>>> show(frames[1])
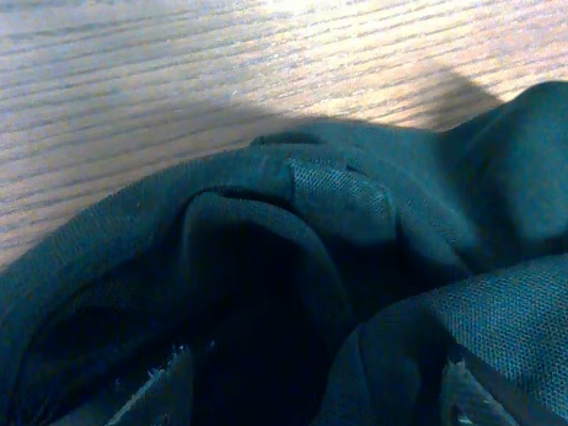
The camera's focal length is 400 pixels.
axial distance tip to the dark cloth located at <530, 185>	72 millimetres.
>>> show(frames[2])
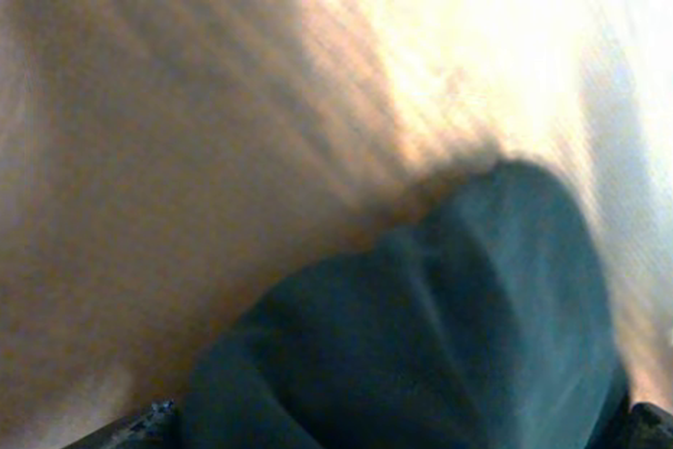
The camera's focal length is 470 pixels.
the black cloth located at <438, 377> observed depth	117 millimetres.
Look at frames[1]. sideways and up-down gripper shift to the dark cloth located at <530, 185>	Right by 84 millimetres / up by 18 millimetres.
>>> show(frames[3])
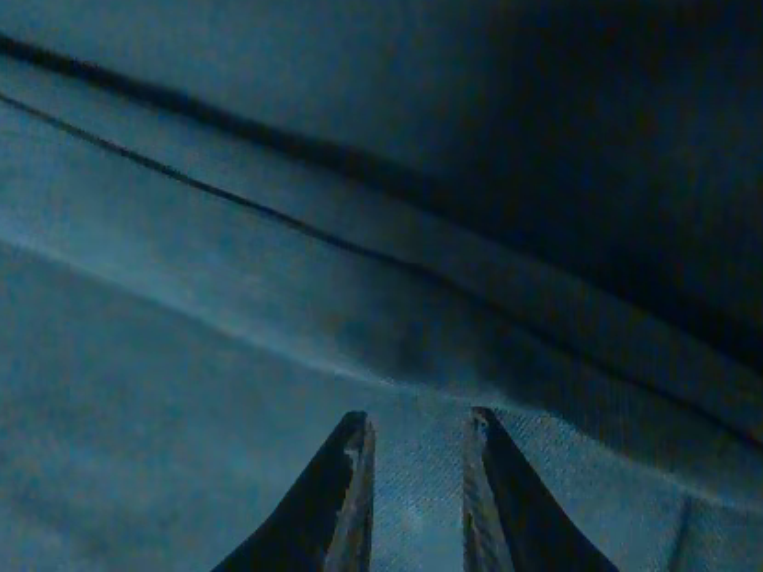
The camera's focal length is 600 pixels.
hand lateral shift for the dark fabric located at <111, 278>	Left by 71 millimetres.
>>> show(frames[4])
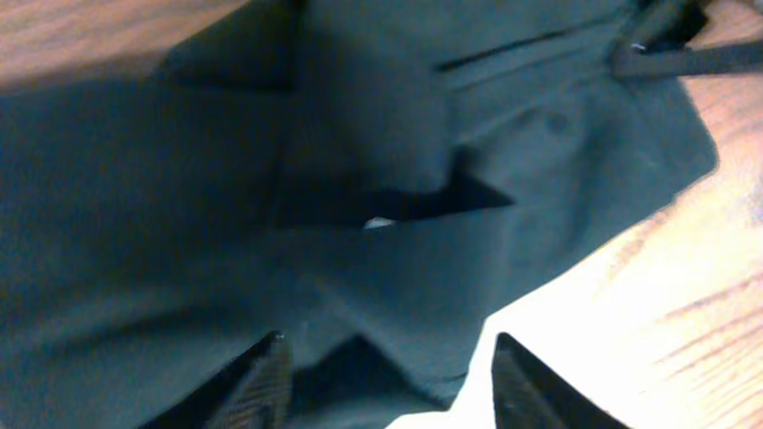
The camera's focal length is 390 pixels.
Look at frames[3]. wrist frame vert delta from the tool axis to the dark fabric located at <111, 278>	Up by 6 millimetres.
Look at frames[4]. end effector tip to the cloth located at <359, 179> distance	106 millimetres.
